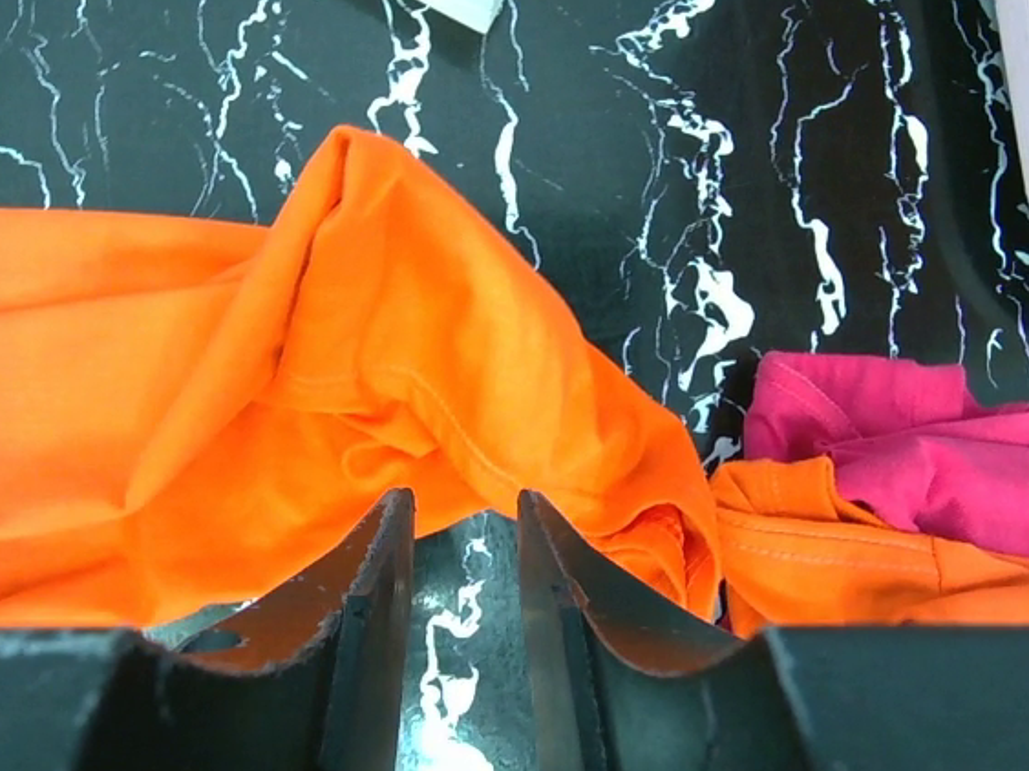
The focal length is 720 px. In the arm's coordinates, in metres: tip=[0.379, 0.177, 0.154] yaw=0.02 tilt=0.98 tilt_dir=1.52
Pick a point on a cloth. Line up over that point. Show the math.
Cloth: at (944, 466)
Where the gripper would land: (429, 502)
Gap right in the image ~ 0.172 m
Gap up in the image ~ 0.011 m
Image right, in the arm's axes = (cos(yaw), sin(yaw)) = (cos(0.02), sin(0.02)) = (1.000, 0.020)
Image up, in the arm's axes = (-sin(yaw), cos(yaw)) = (-0.020, 1.000)
Move = gap right * image right + gap up * image up = 0.172 * (1.000, 0.020) + 0.011 * (-0.020, 1.000) = (0.172, 0.014) m
Target = tip + move = (0.379, 0.177) + (0.172, 0.014) = (0.551, 0.191) m
Distance to move = sqrt(0.172**2 + 0.014**2) = 0.173 m
Lined up before the move (within 0.02 m)? 0.173 >= 0.02, so no
